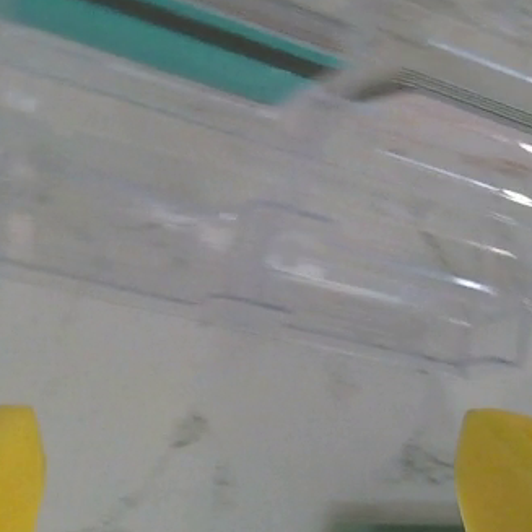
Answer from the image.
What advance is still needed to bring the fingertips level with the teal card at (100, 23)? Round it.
Estimated 9 cm.
